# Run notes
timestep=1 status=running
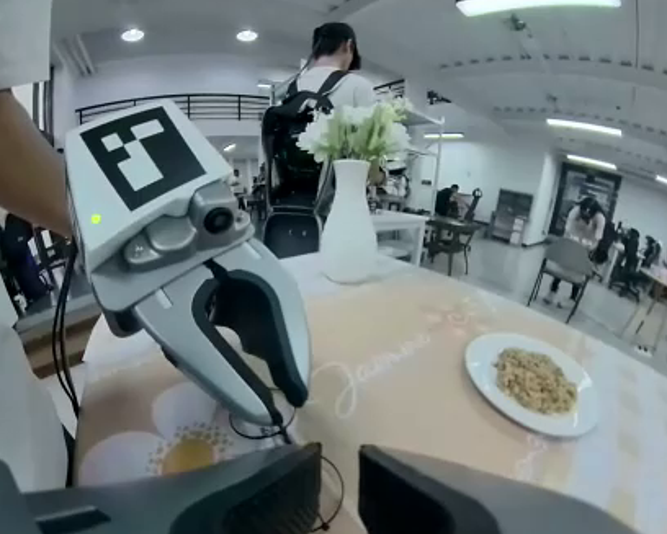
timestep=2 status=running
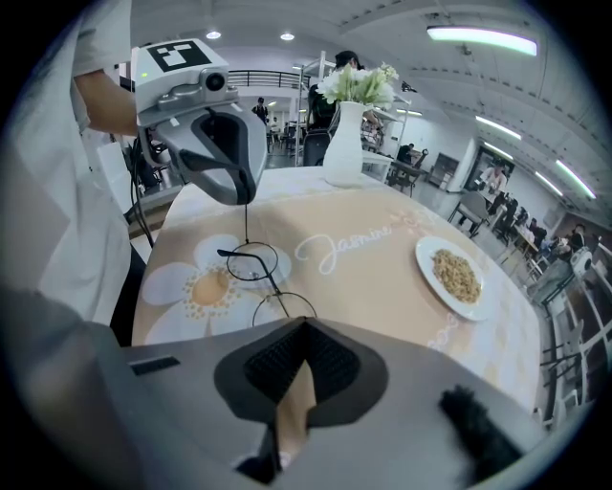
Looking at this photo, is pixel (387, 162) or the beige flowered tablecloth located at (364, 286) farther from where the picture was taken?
pixel (387, 162)
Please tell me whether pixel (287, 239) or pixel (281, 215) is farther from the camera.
pixel (281, 215)
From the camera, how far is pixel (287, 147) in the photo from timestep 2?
147.9in
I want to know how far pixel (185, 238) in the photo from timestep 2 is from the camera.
7.0in
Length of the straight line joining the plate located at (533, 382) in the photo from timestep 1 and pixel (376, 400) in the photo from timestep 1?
6.1in
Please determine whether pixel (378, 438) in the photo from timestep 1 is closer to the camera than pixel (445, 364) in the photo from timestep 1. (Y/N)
Y
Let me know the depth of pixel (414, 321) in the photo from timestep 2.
4.7in
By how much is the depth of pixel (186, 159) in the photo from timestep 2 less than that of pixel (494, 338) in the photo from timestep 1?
7.1in
